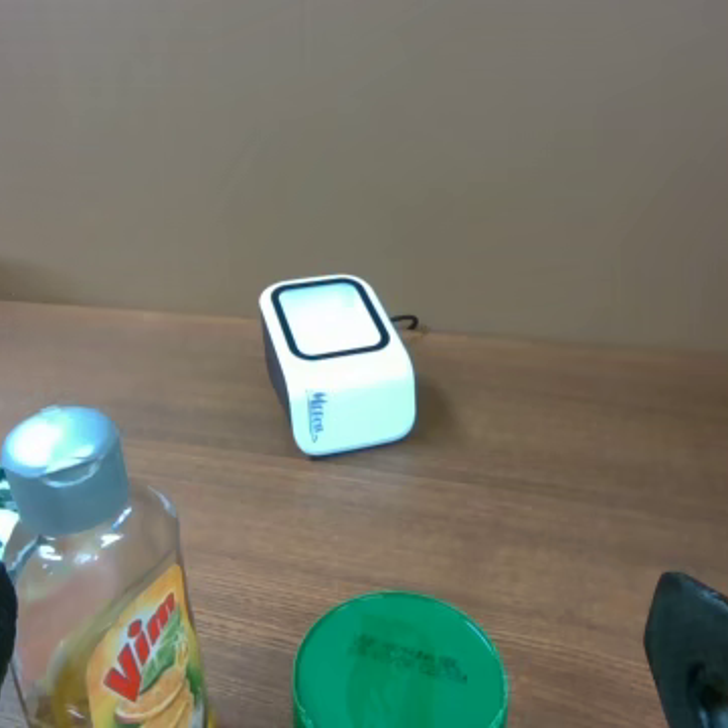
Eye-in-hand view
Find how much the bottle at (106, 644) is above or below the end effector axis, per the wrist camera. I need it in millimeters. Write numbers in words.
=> eighty-two millimetres down
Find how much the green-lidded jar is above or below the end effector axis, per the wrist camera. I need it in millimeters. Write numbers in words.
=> ninety-nine millimetres down
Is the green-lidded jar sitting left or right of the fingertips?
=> right
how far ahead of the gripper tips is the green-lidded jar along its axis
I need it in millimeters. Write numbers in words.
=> seventy-three millimetres
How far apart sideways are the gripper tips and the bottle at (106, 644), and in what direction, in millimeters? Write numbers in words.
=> sixty-six millimetres to the left
